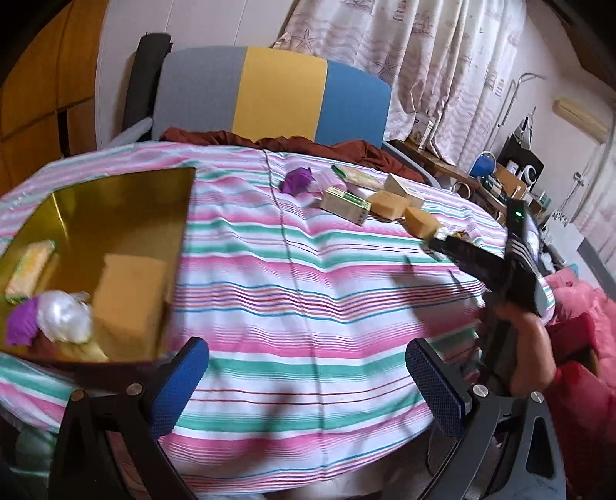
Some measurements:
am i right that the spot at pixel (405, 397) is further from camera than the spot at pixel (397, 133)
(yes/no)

No.

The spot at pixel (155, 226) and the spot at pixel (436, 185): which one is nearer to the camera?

The spot at pixel (155, 226).

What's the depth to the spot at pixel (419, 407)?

177 millimeters.

